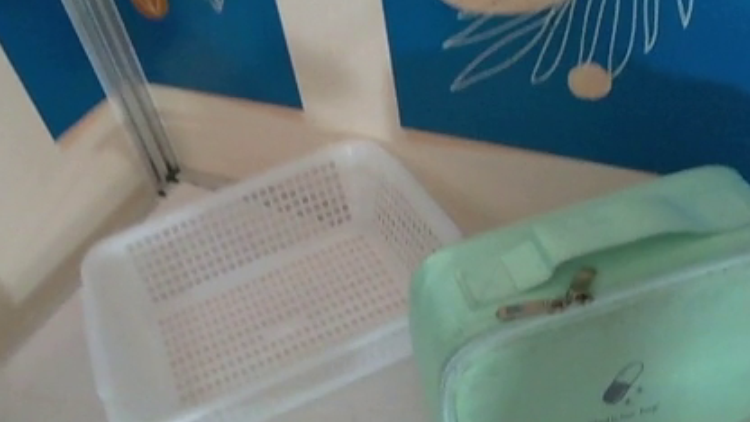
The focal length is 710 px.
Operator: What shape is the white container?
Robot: Rectangular with rounded corners.
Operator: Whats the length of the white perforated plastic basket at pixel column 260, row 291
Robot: 35.6 cm
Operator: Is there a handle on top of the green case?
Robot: Yes, a strap handle.
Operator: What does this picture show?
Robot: An empty white plastic basket with holes sits beside a mint-green zippered case on a pale surface, with blue decorated panels behind them.
